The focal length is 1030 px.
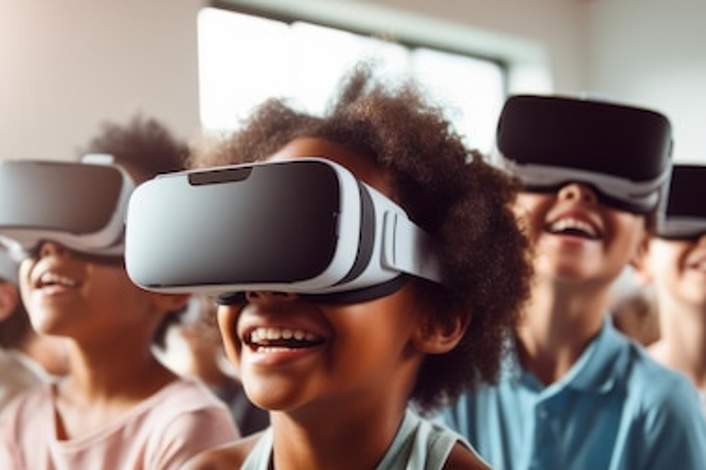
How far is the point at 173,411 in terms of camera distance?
27.8 inches

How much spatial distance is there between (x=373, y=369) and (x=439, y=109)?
156 millimetres

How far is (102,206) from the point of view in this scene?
0.70 m

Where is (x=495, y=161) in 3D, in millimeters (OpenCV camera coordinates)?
(92, -47, 681)

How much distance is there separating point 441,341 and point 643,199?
26 cm

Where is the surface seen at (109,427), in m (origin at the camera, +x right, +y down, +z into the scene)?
(-0.17, 0.14, 0.71)

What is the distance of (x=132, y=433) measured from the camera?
706 mm

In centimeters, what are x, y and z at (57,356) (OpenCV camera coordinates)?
(-25, 10, 85)

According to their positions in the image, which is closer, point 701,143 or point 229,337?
point 229,337

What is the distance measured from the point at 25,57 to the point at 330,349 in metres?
0.89

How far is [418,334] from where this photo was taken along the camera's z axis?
56 cm

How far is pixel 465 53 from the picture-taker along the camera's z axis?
160 centimetres

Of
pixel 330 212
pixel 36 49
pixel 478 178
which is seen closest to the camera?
pixel 330 212

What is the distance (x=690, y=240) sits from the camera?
927 mm

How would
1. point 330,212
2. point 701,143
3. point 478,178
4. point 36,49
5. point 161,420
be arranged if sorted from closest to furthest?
point 330,212 < point 478,178 < point 161,420 < point 36,49 < point 701,143

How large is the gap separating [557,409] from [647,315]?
33 centimetres

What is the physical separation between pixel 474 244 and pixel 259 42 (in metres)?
0.64

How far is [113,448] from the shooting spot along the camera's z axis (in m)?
0.71

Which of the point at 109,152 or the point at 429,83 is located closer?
the point at 429,83

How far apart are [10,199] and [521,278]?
1.14 feet

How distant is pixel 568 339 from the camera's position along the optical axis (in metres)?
0.75

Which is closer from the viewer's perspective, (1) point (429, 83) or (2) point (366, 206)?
(2) point (366, 206)

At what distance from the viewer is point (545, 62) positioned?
1.56 metres
